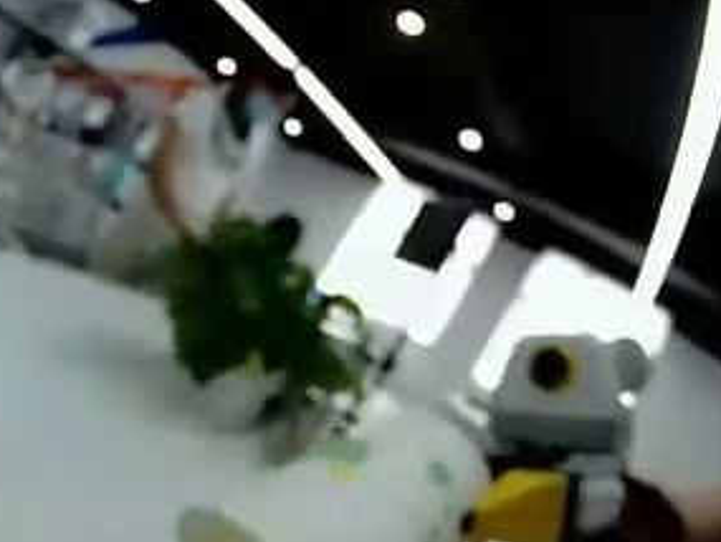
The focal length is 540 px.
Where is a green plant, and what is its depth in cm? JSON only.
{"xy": [244, 302], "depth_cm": 72.6}
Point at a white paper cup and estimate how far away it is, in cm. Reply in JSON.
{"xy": [350, 523], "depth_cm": 12.2}
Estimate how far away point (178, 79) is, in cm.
484.6
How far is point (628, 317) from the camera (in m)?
4.632
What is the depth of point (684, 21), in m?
1.787
